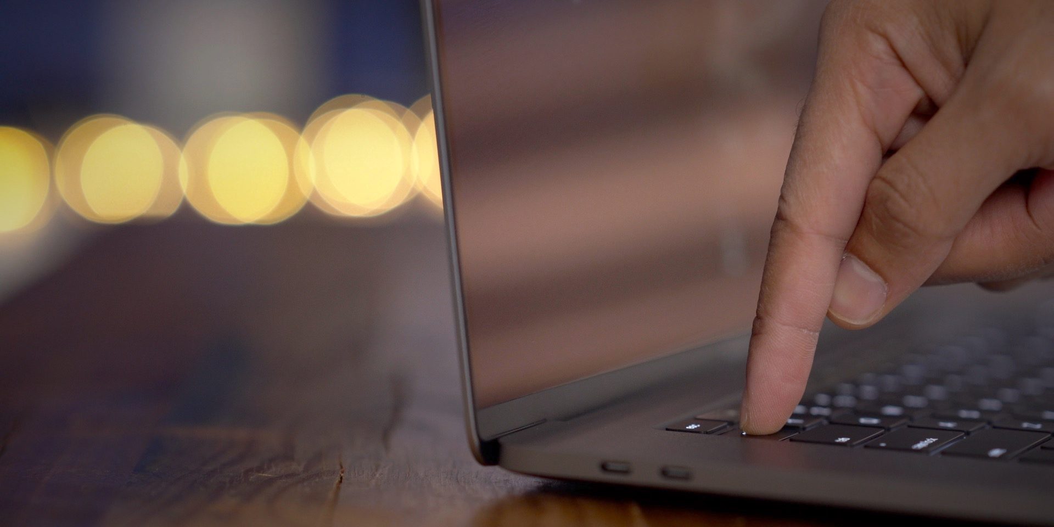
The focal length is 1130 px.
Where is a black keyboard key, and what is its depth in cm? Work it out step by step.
Location: (915, 439)
Endpoints: (868, 444), (962, 436)
Size in the image = sqrt((962 - 868)**2 + (444 - 436)**2) = 94 px
Physical size ~ 2.0 cm
Distance = focal length * physical size / size in the image = 1130 * 2.0 / 94 = 24.0 cm
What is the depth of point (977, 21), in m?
0.242
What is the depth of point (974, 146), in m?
0.240
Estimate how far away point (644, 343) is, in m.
0.318
